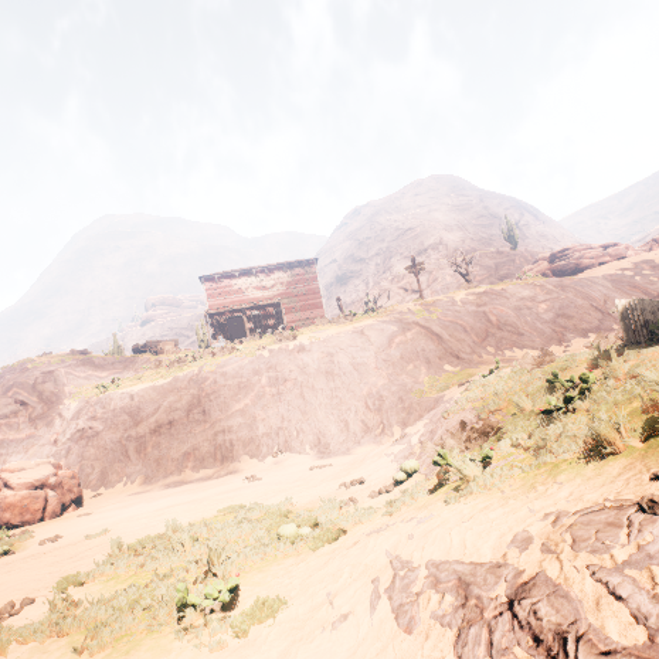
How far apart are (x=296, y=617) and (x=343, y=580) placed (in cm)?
58

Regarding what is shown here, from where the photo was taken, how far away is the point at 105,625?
16.1 ft

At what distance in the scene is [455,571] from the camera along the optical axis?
3.47 metres

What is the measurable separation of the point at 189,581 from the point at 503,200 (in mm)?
80263

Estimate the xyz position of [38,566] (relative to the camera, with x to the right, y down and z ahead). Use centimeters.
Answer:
(-567, 463, 820)

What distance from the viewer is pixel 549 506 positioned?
3719mm

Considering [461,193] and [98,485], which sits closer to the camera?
[98,485]

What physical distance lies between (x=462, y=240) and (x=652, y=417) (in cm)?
6371

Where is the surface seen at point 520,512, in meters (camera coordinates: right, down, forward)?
(1.58, 1.54, 3.80)

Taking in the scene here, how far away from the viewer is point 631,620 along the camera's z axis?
2.35 meters

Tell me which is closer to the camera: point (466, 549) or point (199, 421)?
point (466, 549)

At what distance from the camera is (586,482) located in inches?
150

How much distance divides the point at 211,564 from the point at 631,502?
17.1 ft

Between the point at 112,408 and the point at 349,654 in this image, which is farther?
the point at 112,408

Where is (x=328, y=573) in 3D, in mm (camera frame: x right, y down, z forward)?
(-25, 2675, 4797)

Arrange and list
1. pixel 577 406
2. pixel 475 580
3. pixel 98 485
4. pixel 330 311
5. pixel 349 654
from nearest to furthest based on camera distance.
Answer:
pixel 475 580 < pixel 349 654 < pixel 577 406 < pixel 98 485 < pixel 330 311

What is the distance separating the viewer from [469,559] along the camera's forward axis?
351 centimetres

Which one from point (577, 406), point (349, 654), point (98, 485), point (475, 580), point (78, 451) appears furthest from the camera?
point (78, 451)

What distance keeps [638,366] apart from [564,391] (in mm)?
1250

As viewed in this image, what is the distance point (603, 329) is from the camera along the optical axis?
21753mm

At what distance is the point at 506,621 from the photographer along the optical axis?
2.75 metres

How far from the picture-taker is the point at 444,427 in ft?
32.4

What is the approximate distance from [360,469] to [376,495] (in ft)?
9.86
